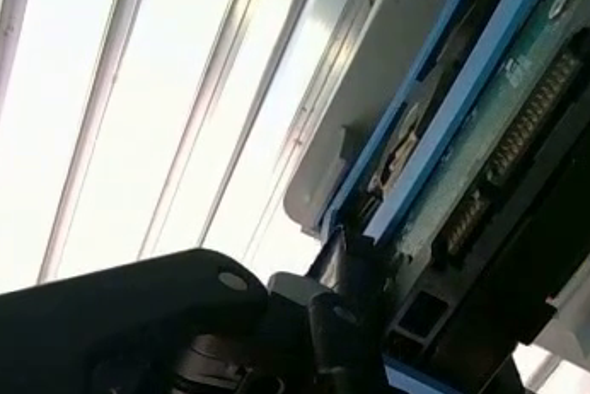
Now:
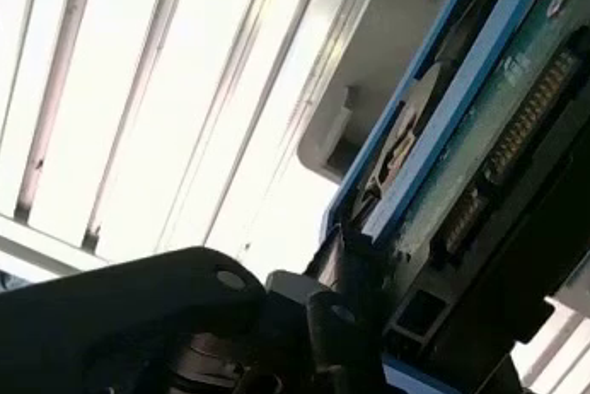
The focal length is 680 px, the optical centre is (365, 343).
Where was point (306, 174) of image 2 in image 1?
[291, 233]
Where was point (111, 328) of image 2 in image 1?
on the gripper
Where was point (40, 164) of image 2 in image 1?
out of view
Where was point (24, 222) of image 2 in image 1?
out of view
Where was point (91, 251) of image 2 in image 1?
hidden
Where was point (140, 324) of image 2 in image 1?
on the gripper
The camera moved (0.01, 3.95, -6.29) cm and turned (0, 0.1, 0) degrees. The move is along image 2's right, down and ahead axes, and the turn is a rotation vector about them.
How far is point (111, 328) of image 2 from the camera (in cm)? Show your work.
In image 1: it moves with the camera, so can't triangulate
Estimated depth ≈ 8.8 cm
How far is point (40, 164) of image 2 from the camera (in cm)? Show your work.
In image 1: out of view, so can't triangulate
Estimated depth ≈ 37.6 cm
